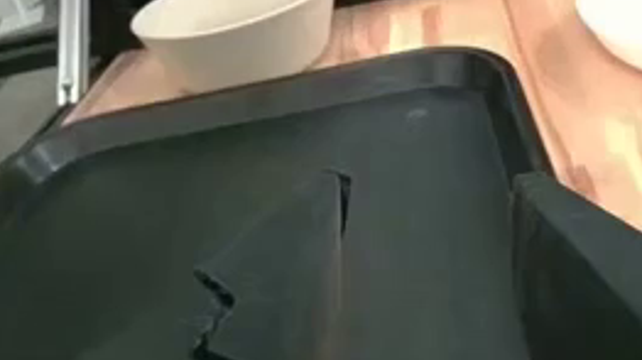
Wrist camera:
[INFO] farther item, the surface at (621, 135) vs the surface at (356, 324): the surface at (621, 135)
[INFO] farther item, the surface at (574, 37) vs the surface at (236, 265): the surface at (574, 37)
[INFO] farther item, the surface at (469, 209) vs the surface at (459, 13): the surface at (459, 13)
